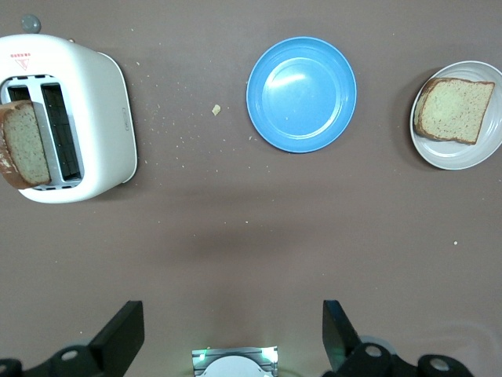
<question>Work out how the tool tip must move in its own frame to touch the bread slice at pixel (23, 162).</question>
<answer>27.1 centimeters left, then 7.9 centimeters up, then 21.2 centimeters forward</answer>
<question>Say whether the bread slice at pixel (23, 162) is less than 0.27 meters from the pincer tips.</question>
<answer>no</answer>
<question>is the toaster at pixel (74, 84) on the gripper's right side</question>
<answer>no</answer>
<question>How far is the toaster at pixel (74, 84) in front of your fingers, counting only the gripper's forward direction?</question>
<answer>24.4 centimeters</answer>
